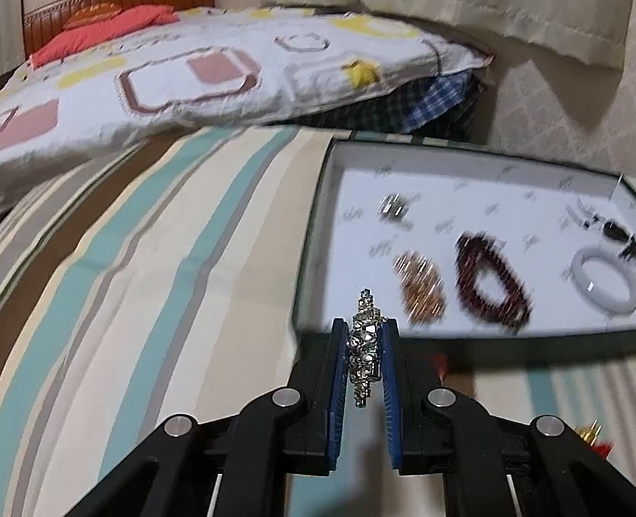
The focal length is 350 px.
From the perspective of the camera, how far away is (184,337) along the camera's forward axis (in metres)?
0.20

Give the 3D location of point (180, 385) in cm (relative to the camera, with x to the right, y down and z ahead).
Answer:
(-7.8, 7.0, 17.5)

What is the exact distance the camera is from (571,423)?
0.14m

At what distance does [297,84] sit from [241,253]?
46.5cm

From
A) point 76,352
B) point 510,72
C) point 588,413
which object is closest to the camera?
point 588,413

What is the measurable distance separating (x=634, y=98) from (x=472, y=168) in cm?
70.5

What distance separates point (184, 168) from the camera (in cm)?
34.8

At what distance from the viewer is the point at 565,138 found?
740mm

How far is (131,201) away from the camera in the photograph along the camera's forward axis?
1.003ft

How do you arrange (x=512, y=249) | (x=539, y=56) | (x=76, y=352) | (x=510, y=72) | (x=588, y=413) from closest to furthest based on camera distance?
(x=588, y=413) → (x=76, y=352) → (x=512, y=249) → (x=539, y=56) → (x=510, y=72)

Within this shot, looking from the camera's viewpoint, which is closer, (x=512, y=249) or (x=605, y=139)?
(x=512, y=249)

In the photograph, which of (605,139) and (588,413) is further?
(605,139)

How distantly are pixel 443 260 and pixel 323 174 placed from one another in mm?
113

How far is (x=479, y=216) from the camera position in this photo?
0.28 metres

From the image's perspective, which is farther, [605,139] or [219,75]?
[605,139]

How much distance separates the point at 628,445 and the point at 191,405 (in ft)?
0.82

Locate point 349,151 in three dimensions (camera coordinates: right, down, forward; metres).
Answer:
(0.028, -0.101, 0.318)

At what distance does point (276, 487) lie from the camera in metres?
0.05

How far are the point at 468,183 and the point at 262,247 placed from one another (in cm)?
20.8

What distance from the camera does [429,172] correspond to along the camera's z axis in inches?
12.60

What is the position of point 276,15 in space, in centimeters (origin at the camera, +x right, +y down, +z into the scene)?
(-19.7, -94.7, 113.5)

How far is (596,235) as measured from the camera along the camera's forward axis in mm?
254

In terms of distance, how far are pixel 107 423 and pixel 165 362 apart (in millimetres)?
54
